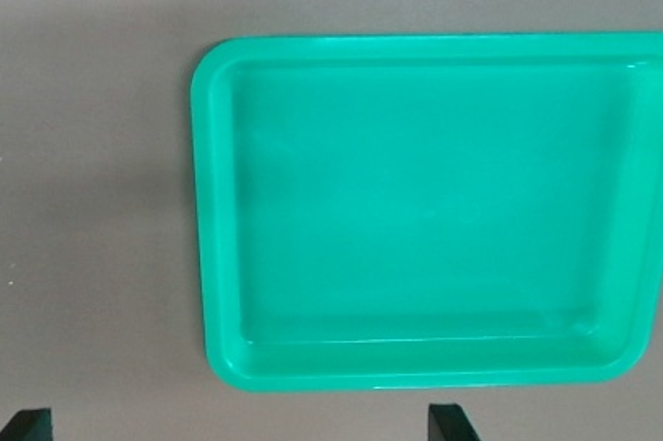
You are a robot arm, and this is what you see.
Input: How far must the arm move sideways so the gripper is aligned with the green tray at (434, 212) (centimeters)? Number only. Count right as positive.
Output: +12.3
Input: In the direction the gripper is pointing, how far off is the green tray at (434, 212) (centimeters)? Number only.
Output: 29.9
